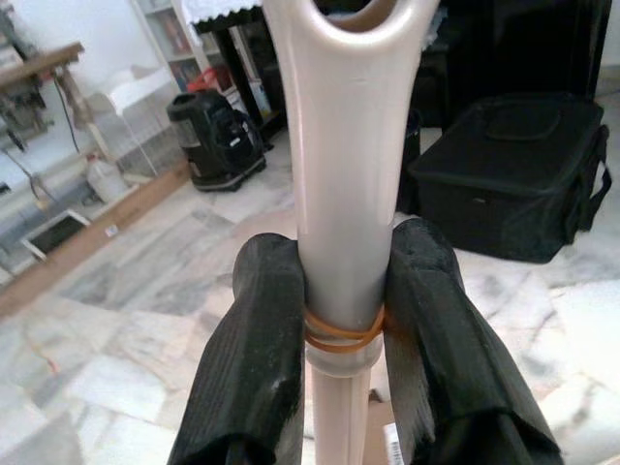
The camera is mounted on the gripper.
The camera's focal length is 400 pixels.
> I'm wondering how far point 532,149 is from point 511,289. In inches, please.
13.8 in
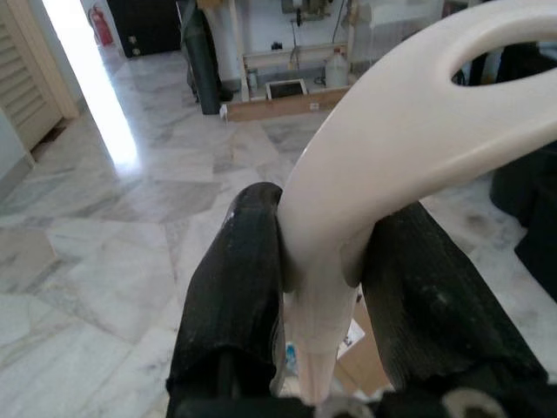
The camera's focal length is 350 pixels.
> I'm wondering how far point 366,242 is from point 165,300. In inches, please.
41.9 in
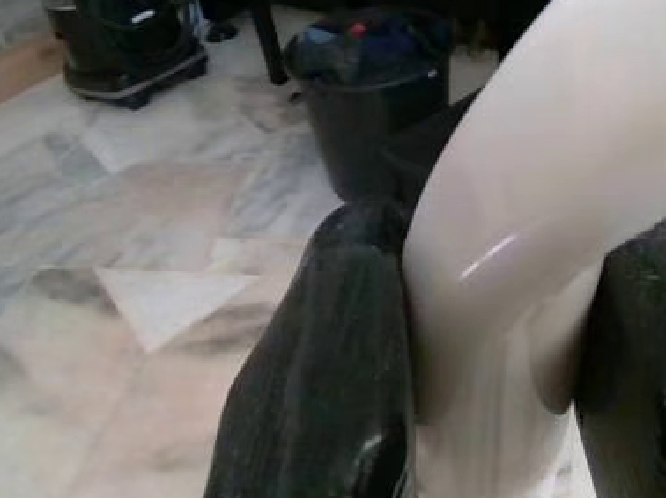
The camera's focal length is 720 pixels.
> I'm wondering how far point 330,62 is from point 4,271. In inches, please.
28.1 in
